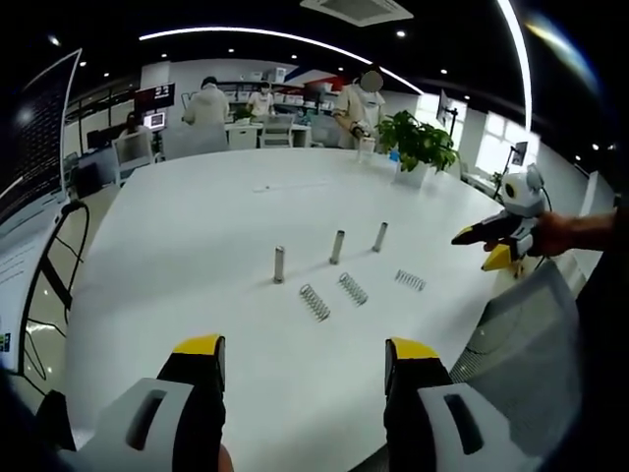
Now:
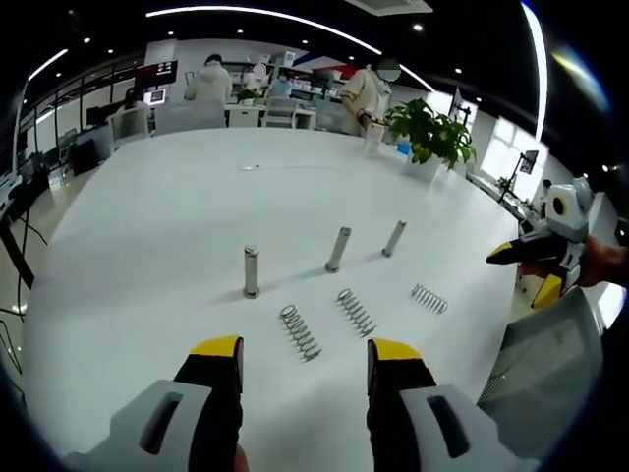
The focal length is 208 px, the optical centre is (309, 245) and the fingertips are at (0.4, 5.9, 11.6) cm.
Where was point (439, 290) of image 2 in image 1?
[419, 273]
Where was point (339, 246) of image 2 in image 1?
[337, 244]
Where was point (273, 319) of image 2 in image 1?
[295, 295]
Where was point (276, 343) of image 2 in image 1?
[298, 311]
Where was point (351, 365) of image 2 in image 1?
[352, 322]
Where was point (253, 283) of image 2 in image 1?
[280, 273]
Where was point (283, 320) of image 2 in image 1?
[302, 295]
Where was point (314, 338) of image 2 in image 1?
[325, 305]
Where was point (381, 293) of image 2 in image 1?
[372, 276]
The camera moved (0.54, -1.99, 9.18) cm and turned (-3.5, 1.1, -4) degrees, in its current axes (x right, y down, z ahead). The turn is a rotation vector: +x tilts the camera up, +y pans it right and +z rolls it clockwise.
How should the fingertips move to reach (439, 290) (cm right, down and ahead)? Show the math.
In image 1: (419, 273)
Lens distortion: too large to triangulate
Depth ≈ 25.4 cm
Right of the camera ≈ 18.9 cm
Down from the camera ≈ 6.5 cm
From the fingertips = (right, down, depth) - fingertips = (18.9, 6.5, 25.4) - (0.4, 5.9, 11.6) = (18.5, 0.6, 13.8) cm
Between the fingers? no
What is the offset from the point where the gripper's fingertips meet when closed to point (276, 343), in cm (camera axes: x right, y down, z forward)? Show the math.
In image 1: (298, 311)
Lens distortion: too large to triangulate
Depth ≈ 16.5 cm
Right of the camera ≈ -2.9 cm
Down from the camera ≈ 8.5 cm
From the fingertips = (right, down, depth) - fingertips = (-2.9, 8.5, 16.5) - (0.4, 5.9, 11.6) = (-3.3, 2.6, 4.9) cm
Between the fingers? no
